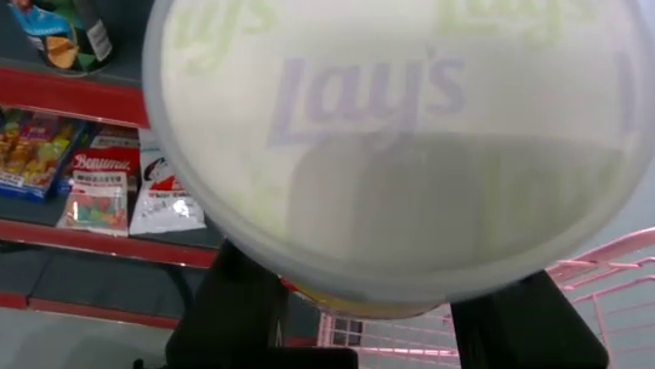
Judging by eye, the surface at x=182, y=288 is 106.8 centimeters from the camera.
As for the surface at x=94, y=152 and the surface at x=114, y=114, the farther away is the surface at x=94, y=152.
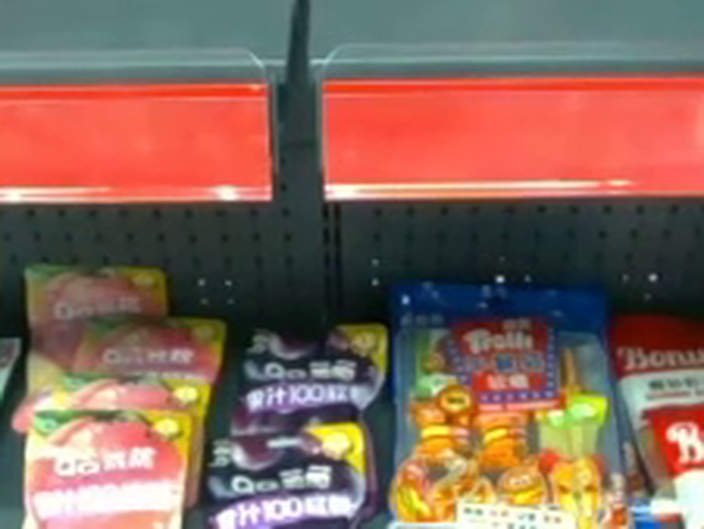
Judging by eye, the purple packet seen at x=286, y=511 is 66.6 centimeters from the camera.
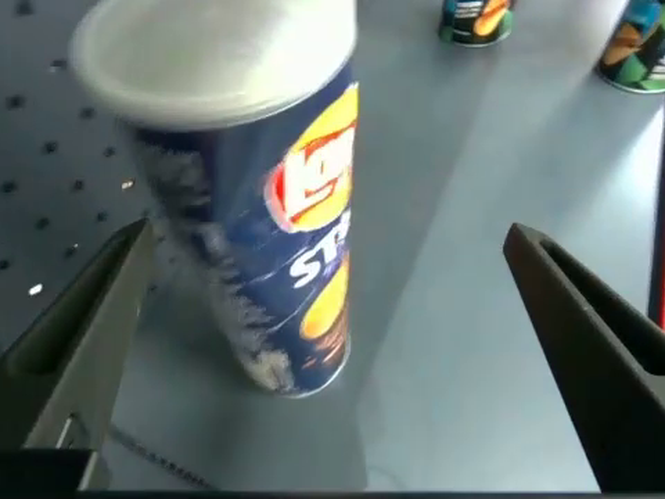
Judging by eye, the blue can seen at x=270, y=208 is 13.3 centimeters from the camera.
